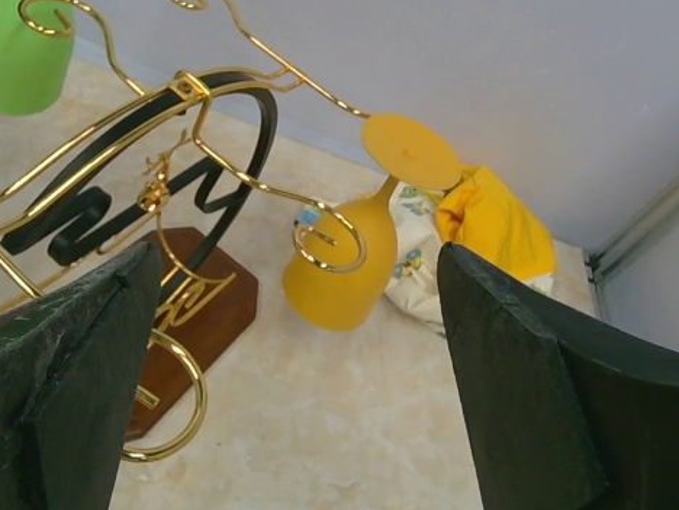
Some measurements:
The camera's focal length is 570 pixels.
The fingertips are fifteen inches off the tabletop.
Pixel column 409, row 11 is eight inches above the tabletop.
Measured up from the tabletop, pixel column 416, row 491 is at zero inches.
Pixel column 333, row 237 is seven inches above the tabletop.
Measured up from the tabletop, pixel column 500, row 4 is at ten inches.
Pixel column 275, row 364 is zero inches above the tabletop.
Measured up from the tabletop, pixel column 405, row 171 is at ten inches.
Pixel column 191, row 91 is eleven inches above the tabletop.
